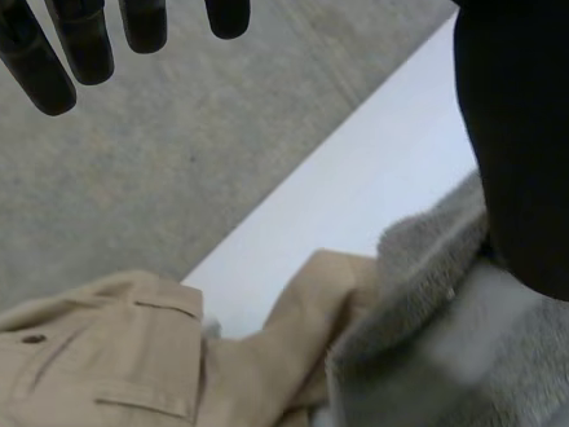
the surface at column 432, row 390 depth (centimeters) = 21.9
the surface at column 164, row 246 depth (centimeters) = 62.3
the surface at column 299, row 359 depth (centimeters) = 30.1
the surface at column 73, row 153 depth (centimeters) = 56.1
